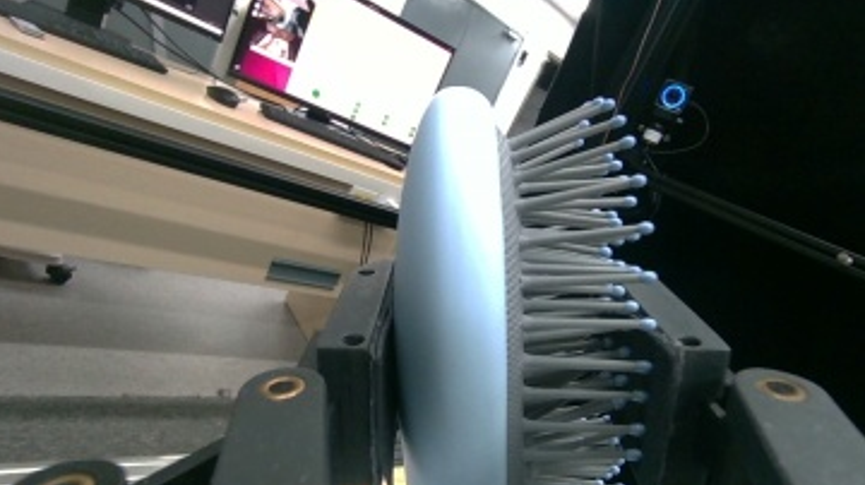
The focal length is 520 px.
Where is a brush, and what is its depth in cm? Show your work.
Location: (517, 313)
Edge pixels: (397, 322), (654, 322)
Size in pixels = 654 - 397 = 257 px
Actual size ≈ 4.2 cm
Distance = focal length * actual size / size in pixels = 520 * 4.2 / 257 = 8.5 cm
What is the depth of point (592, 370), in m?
0.087
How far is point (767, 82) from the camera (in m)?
1.160
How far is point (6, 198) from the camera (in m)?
1.055
